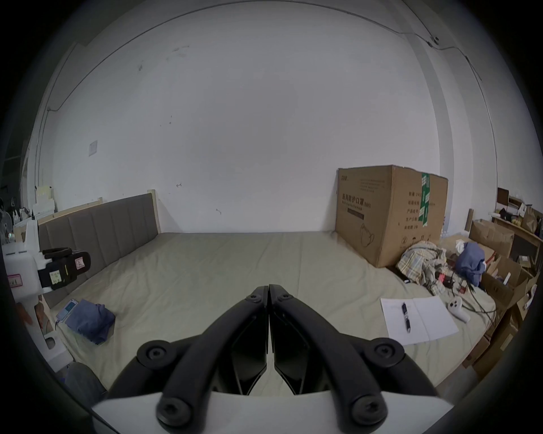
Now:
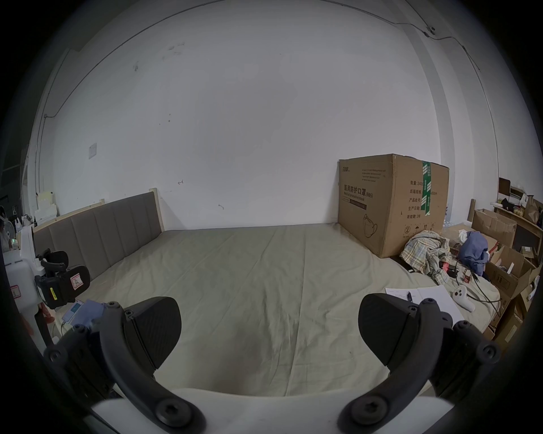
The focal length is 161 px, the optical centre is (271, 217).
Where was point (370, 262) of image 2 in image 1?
[366, 272]
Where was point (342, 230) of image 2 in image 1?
[339, 238]
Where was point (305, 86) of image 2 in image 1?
[306, 93]
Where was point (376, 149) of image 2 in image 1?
[376, 158]
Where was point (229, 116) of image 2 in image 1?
[230, 120]
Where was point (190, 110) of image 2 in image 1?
[192, 113]
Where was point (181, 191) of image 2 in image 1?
[179, 194]
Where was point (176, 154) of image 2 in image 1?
[175, 156]
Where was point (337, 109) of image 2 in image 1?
[338, 117]
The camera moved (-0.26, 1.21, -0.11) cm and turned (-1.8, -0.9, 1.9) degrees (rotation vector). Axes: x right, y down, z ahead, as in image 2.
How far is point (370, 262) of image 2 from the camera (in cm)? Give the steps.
In image 1: (366, 272)
Lens distortion: too large to triangulate
Estimated depth ~ 63.4 cm
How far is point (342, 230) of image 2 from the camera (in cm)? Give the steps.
In image 1: (339, 238)
Lens distortion: small
Without the rotation = (339, 238) rotated by (1.8, 0.9, -1.9) degrees = (342, 231)
Parallax in y = 231 - 230 = 1 px, too small to triangulate
Estimated depth ~ 105.6 cm
